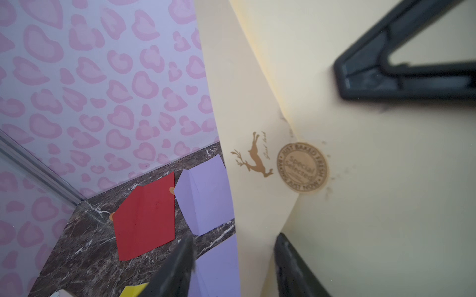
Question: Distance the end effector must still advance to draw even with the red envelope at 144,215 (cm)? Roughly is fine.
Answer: 26 cm

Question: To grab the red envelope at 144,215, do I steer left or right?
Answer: left

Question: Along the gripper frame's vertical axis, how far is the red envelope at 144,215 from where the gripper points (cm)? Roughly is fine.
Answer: down by 27 cm

